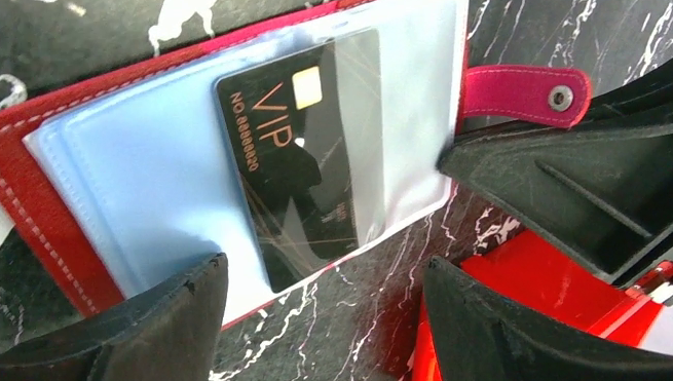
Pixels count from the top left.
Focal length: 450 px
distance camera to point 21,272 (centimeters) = 11.7
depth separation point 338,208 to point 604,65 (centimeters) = 9.3
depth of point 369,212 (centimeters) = 17.7
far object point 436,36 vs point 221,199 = point 436,36
